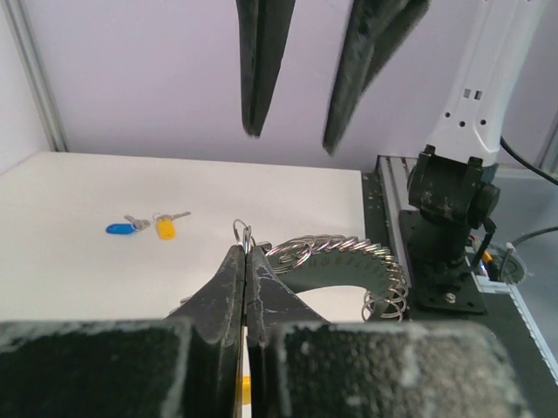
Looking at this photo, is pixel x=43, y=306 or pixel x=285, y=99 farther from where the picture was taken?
That's pixel x=285, y=99.
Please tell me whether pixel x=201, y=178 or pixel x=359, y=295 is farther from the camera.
I think pixel x=201, y=178.
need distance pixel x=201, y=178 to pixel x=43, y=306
Just about 355 millimeters.
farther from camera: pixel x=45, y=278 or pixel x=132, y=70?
That's pixel x=132, y=70.
